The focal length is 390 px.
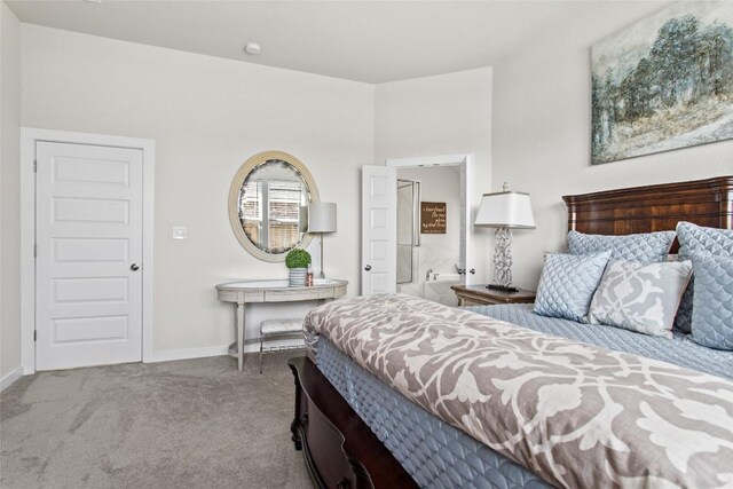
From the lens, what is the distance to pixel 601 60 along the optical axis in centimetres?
268

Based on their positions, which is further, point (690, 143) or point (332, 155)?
point (332, 155)

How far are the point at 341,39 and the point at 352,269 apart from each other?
2278 mm

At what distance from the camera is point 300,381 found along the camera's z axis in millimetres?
1782

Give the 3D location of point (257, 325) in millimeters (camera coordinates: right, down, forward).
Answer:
(-1108, 824, 3955)

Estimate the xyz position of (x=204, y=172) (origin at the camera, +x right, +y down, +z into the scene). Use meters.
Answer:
(-1.57, -0.70, 3.79)

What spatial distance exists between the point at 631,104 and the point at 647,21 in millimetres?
483

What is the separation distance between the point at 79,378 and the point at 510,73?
4.55 metres

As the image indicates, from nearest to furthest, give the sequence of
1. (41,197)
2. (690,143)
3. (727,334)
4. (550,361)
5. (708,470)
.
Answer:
(708,470) → (550,361) → (727,334) → (690,143) → (41,197)

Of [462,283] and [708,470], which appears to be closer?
[708,470]

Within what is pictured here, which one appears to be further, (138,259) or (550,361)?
(138,259)

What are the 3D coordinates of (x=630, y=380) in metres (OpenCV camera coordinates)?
(0.53, 0.28, 0.79)

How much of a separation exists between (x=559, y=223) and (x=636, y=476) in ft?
9.13

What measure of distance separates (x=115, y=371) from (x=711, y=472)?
392 centimetres

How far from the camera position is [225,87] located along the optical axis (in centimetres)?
387

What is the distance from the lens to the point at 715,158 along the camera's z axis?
2.06 m

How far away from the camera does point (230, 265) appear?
3.88 meters

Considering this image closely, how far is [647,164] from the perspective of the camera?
2.40 meters

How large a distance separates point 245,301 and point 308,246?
97 centimetres

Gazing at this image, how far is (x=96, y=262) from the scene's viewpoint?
3.49 metres

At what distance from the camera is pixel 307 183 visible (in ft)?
13.6

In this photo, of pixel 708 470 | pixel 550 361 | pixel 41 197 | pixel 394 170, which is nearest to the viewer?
pixel 708 470

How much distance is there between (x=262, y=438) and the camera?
2215 millimetres
